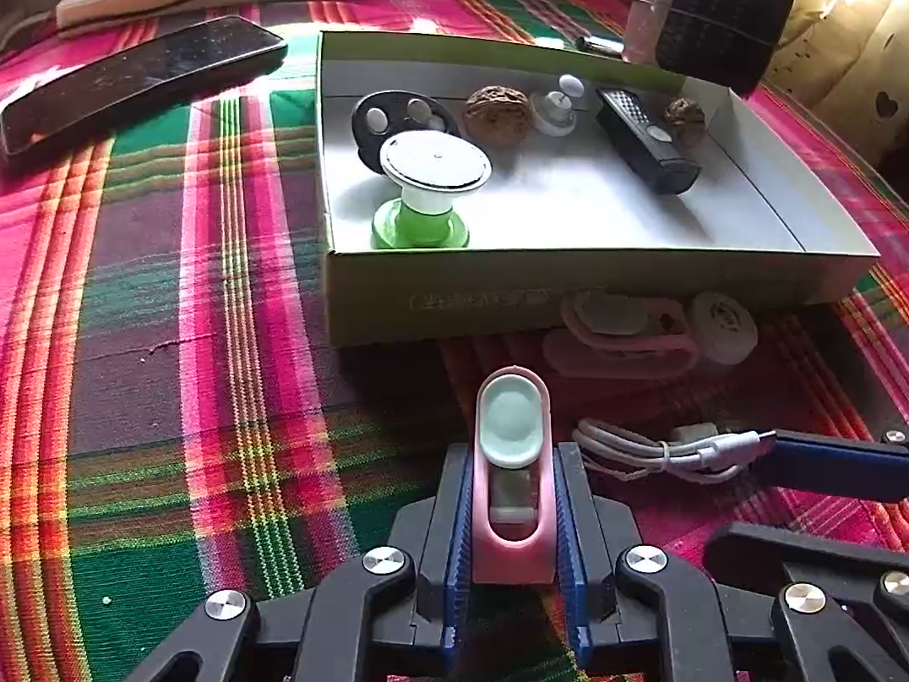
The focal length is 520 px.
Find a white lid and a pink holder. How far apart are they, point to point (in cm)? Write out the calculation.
White lid: at (512, 402), depth ~ 11.8 cm
Pink holder: at (498, 559), depth ~ 10.1 cm
Offset in the image plane ~ 3.1 cm
Depth offset = 11.8 - 10.1 = 1.7 cm
Total distance = sqrt(offset in the image plane**2 + depth offset**2) = sqrt(3.1**2 + 1.7**2) = 3.5 cm
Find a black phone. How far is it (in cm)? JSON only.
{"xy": [203, 59], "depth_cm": 20.4}
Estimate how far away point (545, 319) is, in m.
0.16
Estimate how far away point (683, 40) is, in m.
0.30
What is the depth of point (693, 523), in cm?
13.6
